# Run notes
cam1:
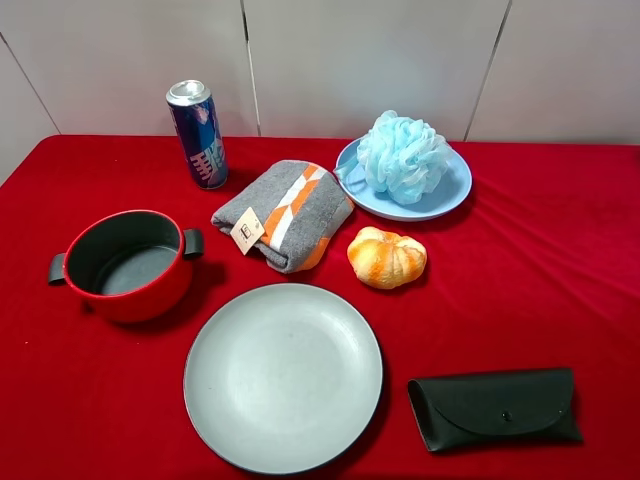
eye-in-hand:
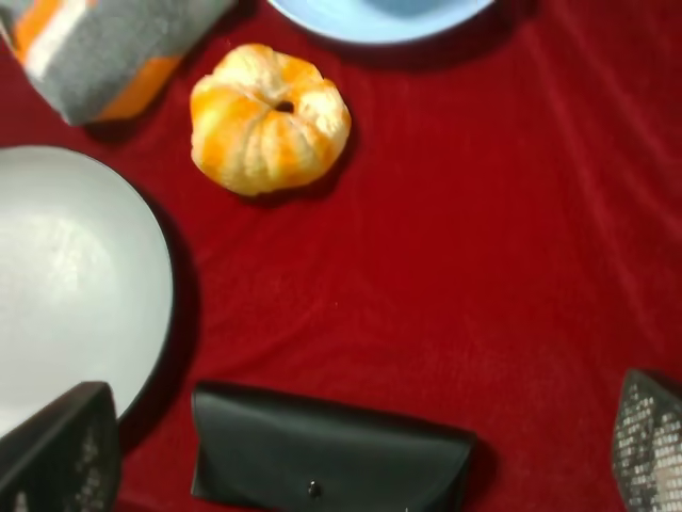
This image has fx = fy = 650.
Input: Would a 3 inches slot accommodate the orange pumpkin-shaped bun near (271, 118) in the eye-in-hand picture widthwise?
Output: Nope
